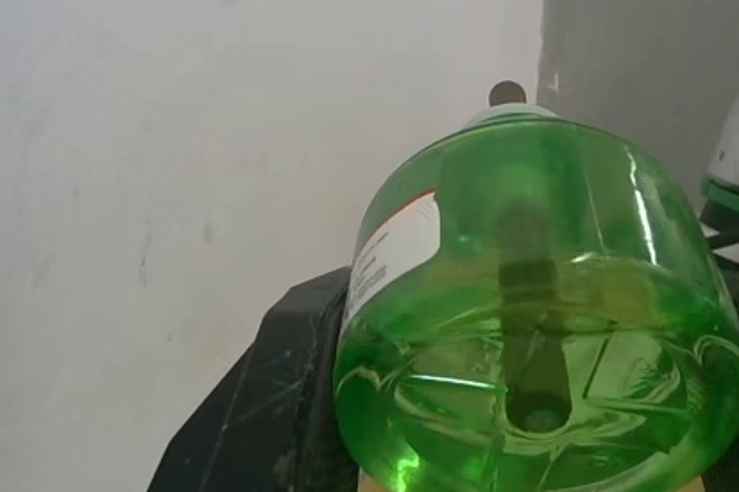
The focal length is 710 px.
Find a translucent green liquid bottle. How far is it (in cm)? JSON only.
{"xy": [543, 362], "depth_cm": 6.8}
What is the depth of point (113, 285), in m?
0.233
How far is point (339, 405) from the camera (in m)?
0.071
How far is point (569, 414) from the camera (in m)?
0.071
